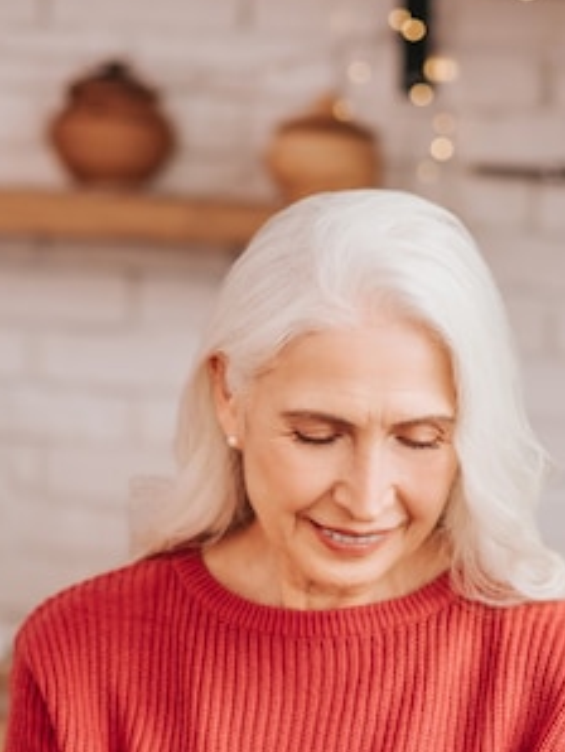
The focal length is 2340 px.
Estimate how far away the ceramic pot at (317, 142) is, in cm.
338.5
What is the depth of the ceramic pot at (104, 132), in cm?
351.2
